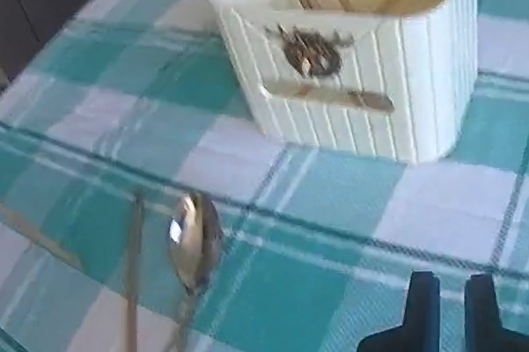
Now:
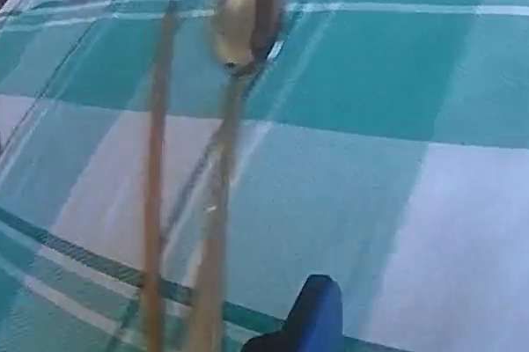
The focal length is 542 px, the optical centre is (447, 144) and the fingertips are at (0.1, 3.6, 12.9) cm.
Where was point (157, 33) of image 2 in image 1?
[128, 217]
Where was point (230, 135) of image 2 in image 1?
[183, 339]
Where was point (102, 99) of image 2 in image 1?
[87, 267]
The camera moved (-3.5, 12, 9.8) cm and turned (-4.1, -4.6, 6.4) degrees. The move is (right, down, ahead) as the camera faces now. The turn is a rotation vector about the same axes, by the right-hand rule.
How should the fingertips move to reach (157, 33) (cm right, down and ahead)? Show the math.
In image 1: (128, 217)
Lens distortion: too large to triangulate
Estimated depth ≈ 28.1 cm
Right of the camera ≈ -17.1 cm
Down from the camera ≈ -6.6 cm
From the fingertips = (right, down, depth) − fingertips = (-17.1, -6.6, 28.1) − (0.1, 3.6, 12.9) = (-17.2, -10.2, 15.2) cm
If I closed now, would that point be between the fingertips? no
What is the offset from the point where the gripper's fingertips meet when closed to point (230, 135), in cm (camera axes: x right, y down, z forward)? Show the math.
In image 1: (183, 339)
Lens distortion: too large to triangulate
Estimated depth ≈ 21.7 cm
Right of the camera ≈ -9.2 cm
Down from the camera ≈ -0.4 cm
From the fingertips = (right, down, depth) − fingertips = (-9.2, -0.4, 21.7) − (0.1, 3.6, 12.9) = (-9.3, -4.0, 8.8) cm
If I closed now, would that point be between the fingertips? no
